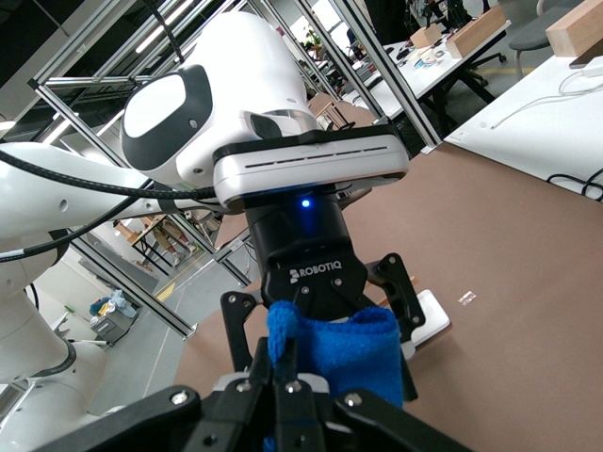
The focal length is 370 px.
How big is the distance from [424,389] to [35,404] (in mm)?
626

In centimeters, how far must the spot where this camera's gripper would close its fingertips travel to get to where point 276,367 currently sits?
3.0

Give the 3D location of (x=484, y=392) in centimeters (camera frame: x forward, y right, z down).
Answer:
(54.0, 27.0, 24.6)

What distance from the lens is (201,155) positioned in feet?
0.719

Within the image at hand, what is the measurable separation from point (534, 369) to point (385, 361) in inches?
19.02

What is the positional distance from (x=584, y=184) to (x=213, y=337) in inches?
44.80

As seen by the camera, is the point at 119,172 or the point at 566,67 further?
the point at 566,67

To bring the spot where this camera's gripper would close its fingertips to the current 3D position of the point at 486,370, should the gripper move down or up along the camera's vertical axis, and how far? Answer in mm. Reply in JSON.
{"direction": "down", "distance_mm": 163}

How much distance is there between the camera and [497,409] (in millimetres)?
512

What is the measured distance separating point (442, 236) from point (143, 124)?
77.3cm

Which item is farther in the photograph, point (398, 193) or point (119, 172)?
point (398, 193)

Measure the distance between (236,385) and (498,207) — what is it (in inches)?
32.94

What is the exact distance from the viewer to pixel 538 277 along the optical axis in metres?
0.620

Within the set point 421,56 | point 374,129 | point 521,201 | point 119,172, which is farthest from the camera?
point 421,56

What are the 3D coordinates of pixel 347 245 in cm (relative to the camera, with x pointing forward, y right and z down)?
(25.6, 3.0, 1.2)

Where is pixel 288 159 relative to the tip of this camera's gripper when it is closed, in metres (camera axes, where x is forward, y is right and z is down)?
(0.036, 0.003, -0.097)

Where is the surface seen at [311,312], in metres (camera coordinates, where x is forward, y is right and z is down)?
(0.235, 0.005, 0.055)

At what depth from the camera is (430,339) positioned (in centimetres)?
67.5

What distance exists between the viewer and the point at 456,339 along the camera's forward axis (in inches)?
25.08

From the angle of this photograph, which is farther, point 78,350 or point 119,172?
point 78,350

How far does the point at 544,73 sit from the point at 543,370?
987 millimetres

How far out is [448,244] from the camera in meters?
0.832

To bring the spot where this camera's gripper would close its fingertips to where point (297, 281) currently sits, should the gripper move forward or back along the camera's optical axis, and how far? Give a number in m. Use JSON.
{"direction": "forward", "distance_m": 0.078}

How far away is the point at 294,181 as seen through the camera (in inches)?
7.76

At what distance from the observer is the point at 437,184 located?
1.049m

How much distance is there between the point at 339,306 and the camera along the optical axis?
0.794 feet

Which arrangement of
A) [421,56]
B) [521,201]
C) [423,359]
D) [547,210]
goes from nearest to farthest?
[423,359], [547,210], [521,201], [421,56]
